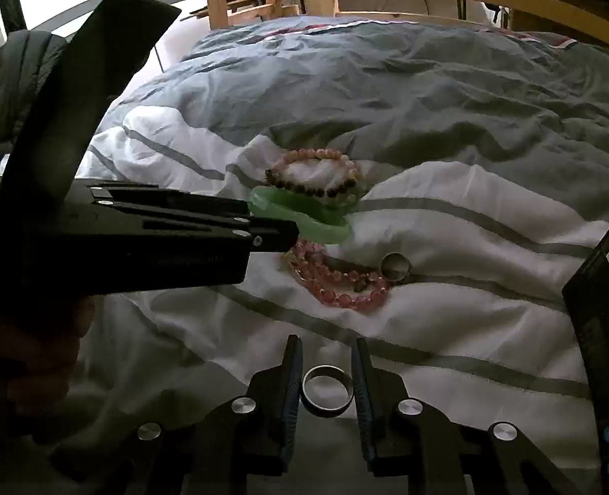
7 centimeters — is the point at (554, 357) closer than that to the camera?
No.
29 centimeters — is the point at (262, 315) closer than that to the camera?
Yes.
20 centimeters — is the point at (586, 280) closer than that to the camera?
Yes.
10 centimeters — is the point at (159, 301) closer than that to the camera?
No.
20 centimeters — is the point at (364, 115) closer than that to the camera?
No.
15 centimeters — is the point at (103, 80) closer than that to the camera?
Yes.
